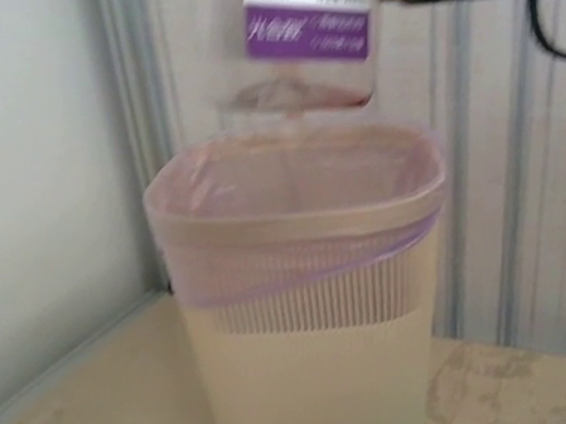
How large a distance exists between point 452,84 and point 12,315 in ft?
2.164

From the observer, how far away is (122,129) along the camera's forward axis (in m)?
0.973

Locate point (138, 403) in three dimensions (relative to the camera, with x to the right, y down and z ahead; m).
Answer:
(-0.175, 0.233, 0.706)

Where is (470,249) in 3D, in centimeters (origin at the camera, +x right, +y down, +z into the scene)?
(25.3, 5.0, 76.9)

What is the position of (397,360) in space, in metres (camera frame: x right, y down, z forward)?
(0.096, 0.124, 0.478)

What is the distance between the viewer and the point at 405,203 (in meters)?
0.413

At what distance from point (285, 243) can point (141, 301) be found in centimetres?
63.5

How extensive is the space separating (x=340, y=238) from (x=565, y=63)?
0.401 metres

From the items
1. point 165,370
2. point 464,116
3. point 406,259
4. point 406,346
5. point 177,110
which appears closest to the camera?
point 406,259

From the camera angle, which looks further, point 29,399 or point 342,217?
point 29,399

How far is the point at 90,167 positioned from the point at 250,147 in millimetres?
387

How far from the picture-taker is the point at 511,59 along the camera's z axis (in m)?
0.667

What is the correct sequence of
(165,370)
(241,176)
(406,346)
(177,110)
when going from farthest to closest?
(177,110) > (165,370) > (241,176) > (406,346)

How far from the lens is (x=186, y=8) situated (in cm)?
83.3

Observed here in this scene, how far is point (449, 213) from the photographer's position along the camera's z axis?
764 millimetres

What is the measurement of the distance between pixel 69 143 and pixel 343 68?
2.472 ft

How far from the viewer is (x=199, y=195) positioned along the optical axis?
2.052 feet

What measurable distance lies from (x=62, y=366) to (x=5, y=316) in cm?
10.1

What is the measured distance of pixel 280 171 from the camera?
0.651 metres

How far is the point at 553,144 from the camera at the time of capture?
67.6 cm

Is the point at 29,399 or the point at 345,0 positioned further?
the point at 29,399

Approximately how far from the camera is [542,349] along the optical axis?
77.2 cm
